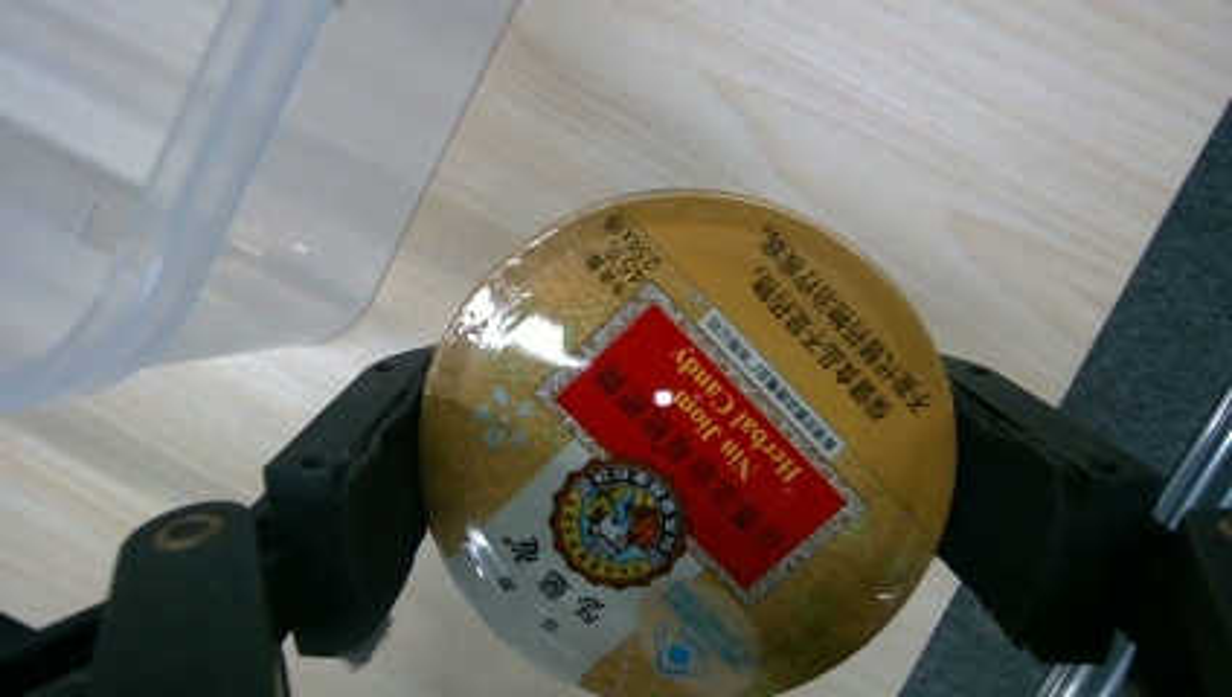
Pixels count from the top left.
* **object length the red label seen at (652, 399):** 0.034m
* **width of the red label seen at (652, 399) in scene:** 0.014m
